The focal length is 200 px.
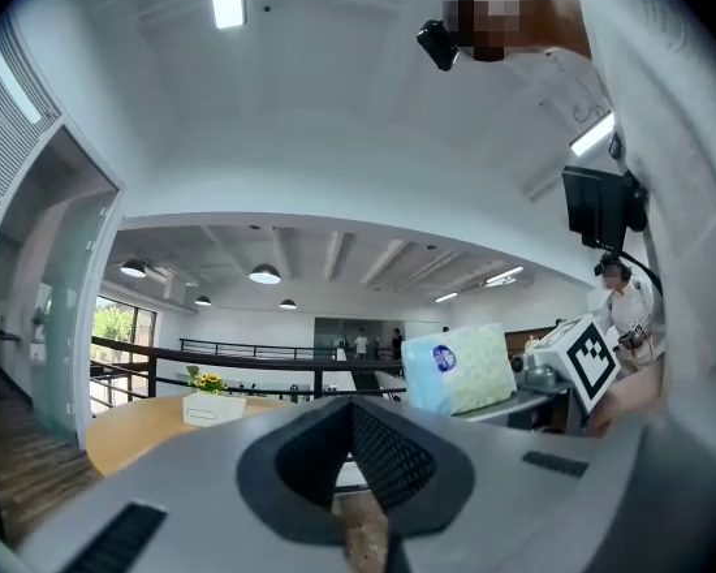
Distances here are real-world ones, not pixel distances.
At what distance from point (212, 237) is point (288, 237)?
1.582 metres

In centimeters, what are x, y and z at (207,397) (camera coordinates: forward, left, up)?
(53.3, 54.4, -39.9)

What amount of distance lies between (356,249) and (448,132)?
3.328 m

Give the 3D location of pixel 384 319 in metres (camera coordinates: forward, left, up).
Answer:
(6.484, -0.899, -1.105)

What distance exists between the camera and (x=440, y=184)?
72.72 inches

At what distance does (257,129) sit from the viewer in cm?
152.3

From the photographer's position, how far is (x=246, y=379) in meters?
5.302

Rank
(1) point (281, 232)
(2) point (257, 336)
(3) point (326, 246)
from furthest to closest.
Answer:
(2) point (257, 336) → (3) point (326, 246) → (1) point (281, 232)

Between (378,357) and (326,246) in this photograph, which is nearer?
(326,246)

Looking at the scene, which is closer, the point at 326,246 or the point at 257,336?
the point at 326,246

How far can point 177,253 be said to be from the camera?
147.40 inches

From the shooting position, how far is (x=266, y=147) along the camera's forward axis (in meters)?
1.498

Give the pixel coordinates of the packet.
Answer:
(456, 371)

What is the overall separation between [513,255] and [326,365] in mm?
2221

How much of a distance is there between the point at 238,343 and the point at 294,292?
2.393m

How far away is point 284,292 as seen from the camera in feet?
19.493

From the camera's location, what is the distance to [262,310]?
5675mm

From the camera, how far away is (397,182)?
1.701 m
